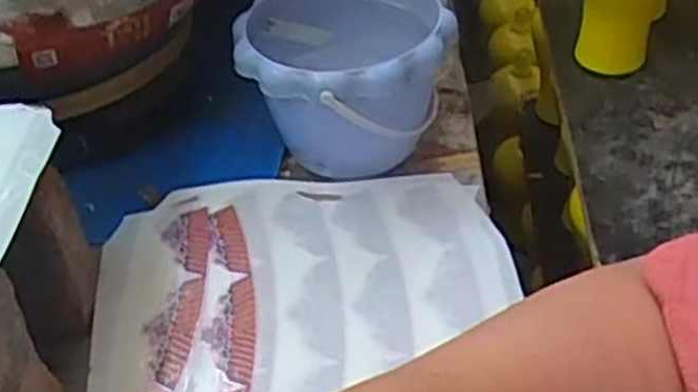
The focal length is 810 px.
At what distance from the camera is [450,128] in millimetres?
676

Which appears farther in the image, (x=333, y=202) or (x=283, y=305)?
(x=333, y=202)

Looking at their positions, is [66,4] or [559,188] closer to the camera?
[66,4]

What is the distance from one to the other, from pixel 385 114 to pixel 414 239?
91 mm

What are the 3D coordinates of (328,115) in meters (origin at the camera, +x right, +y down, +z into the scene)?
(-0.014, -0.055, 0.552)

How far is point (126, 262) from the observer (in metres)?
0.56

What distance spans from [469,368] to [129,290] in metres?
0.34

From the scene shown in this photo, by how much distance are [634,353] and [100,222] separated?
432 mm

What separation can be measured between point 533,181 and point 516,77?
0.46 m

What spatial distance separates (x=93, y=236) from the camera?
0.61 m

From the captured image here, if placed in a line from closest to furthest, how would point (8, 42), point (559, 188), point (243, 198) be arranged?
point (8, 42)
point (243, 198)
point (559, 188)

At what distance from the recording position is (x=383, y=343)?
51.0cm

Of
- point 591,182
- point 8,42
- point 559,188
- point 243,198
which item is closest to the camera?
point 8,42

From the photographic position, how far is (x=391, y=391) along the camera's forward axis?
235 mm

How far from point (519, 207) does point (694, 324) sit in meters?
0.95

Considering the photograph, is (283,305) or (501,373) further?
(283,305)

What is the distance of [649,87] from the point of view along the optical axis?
0.83 m

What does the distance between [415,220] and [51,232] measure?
249mm

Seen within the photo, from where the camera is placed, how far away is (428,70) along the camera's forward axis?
1.808ft

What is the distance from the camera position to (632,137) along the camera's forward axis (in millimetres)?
771

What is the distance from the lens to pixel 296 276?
0.55m

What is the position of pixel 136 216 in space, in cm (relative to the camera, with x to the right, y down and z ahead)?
(-15.6, 1.5, 59.7)

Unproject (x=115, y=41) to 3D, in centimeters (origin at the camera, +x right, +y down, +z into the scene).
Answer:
(-15.7, -10.4, 54.6)
